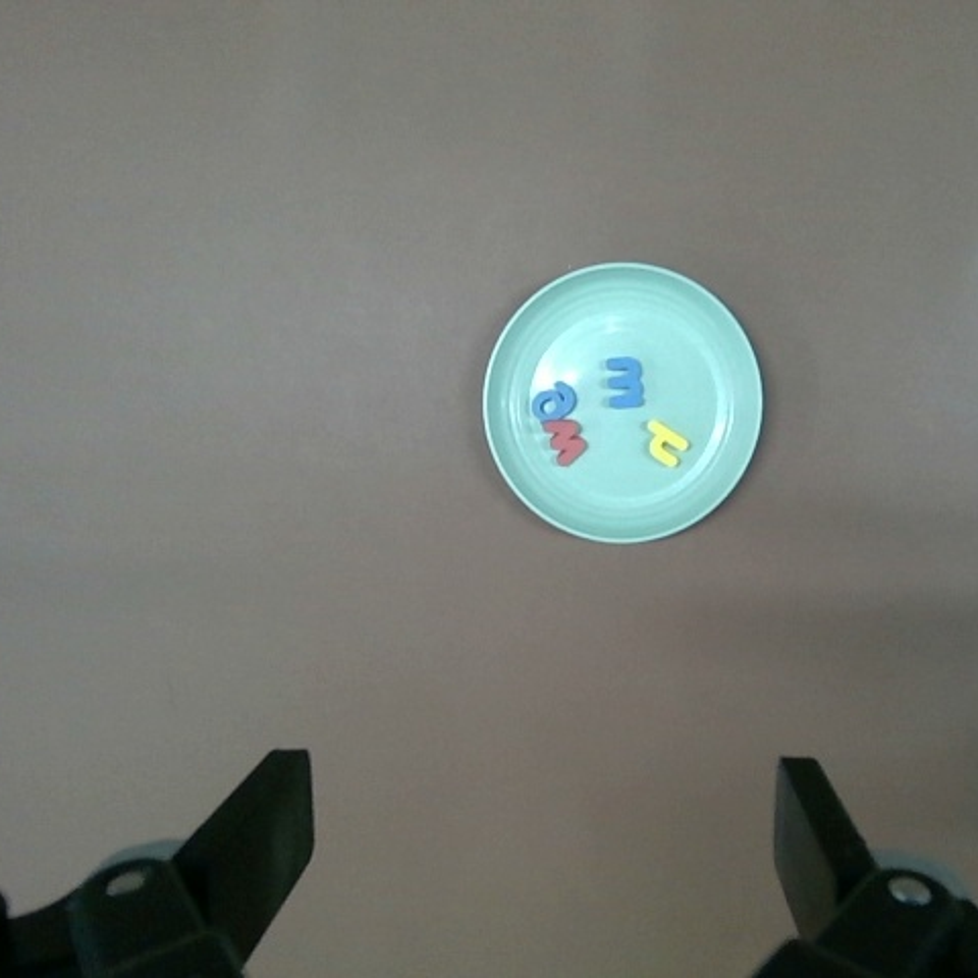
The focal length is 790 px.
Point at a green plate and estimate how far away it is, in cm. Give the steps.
Pixel: (636, 487)
Endpoints: (622, 263), (622, 542)
Span in pixels = 542 - 263 = 279 px
Real span ≈ 20.0 cm
Distance from the camera = focal length · real span / span in pixels = 790 · 20.0 / 279 = 56.6 cm
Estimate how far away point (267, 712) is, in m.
0.624
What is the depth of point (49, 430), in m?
0.606
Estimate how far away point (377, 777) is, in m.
0.626
